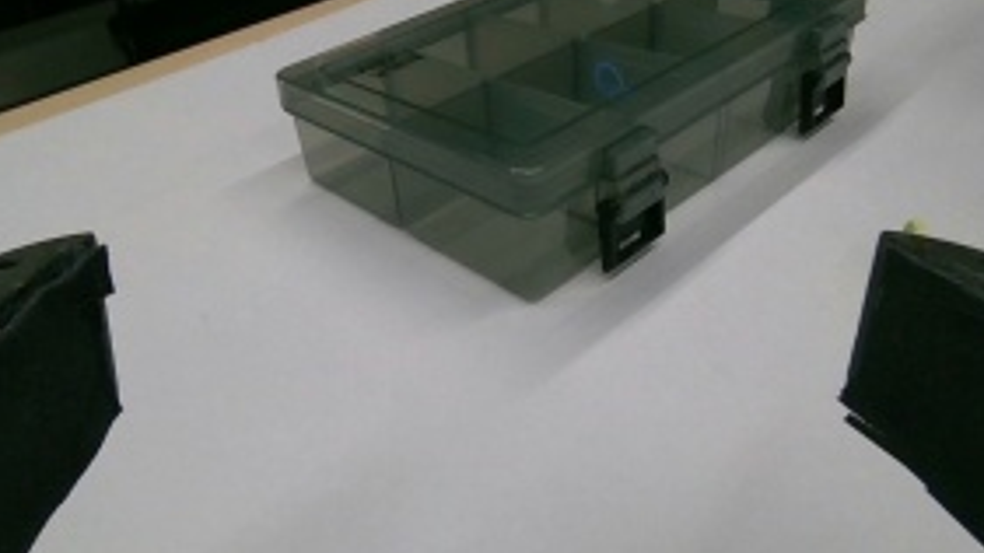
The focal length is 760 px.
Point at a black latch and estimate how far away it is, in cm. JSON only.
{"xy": [635, 180], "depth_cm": 22.8}
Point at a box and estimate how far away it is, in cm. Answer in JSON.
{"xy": [625, 96], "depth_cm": 23.9}
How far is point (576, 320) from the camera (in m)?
0.225
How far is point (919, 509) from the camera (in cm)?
16.2
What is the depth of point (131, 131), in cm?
38.1
